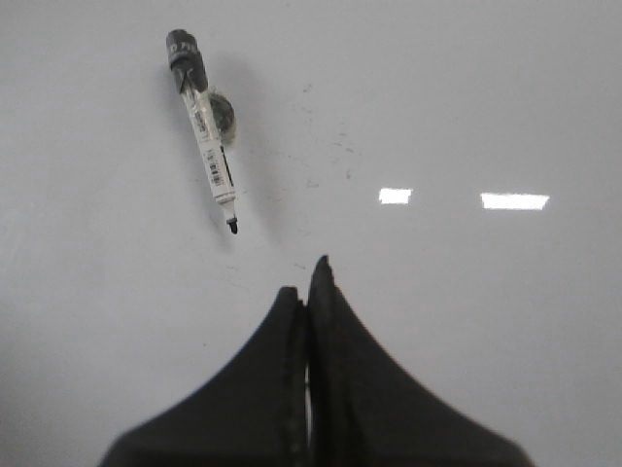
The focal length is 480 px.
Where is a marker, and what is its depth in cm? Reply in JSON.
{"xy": [185, 57], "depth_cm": 30.7}
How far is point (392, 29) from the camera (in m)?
0.328
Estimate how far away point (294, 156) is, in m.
0.331
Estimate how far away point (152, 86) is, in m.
0.340
